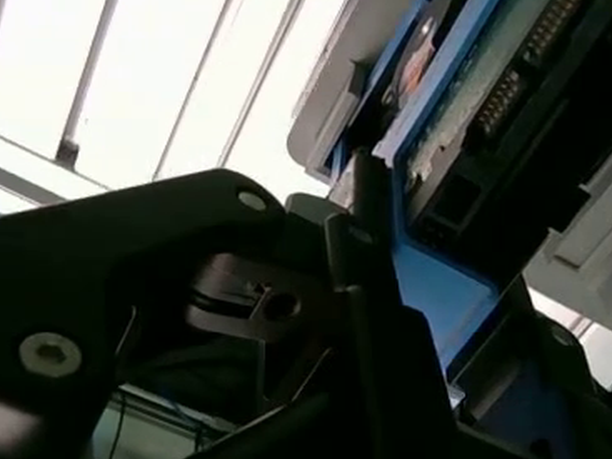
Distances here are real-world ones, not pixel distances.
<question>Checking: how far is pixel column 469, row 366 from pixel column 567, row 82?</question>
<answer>My estimate is 0.058 metres.</answer>
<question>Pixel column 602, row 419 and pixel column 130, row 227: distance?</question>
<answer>I get 0.075 metres.</answer>
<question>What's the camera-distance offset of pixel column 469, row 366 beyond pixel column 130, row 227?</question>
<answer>by 0.036 metres</answer>
